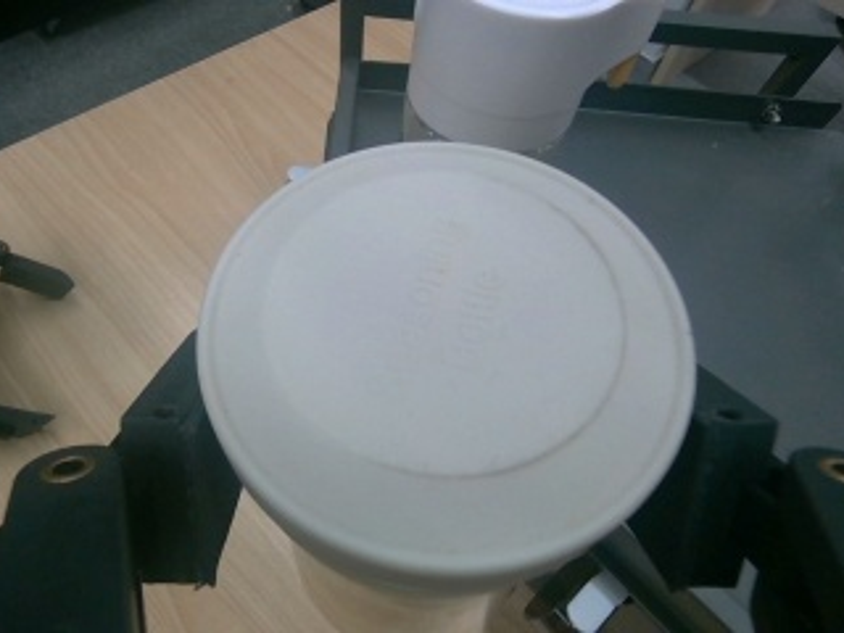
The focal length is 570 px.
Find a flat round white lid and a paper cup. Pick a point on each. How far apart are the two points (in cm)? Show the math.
Flat round white lid: pixel (447, 344), depth ≈ 7.3 cm
Paper cup: pixel (428, 581), depth ≈ 6.1 cm
Difference across the image ≈ 2.5 cm
Depth difference = 7.3 - 6.1 = 1.2 cm
Straight-line distance = √(difference across the image² + depth difference²) = √(2.5² + 1.2²) = 2.8 cm
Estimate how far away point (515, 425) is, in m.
0.067
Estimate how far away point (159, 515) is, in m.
0.073
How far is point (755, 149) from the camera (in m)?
0.304
